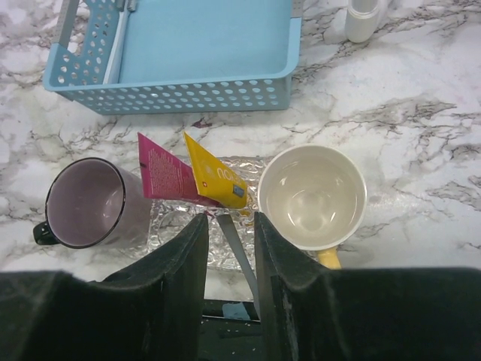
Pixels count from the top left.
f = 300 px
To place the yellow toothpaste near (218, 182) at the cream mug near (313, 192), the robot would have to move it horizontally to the right in the image.
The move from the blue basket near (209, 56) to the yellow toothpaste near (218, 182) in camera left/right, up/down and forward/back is 27 mm to the right, 170 mm down and 178 mm back.
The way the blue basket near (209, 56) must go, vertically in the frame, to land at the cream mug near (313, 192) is down.
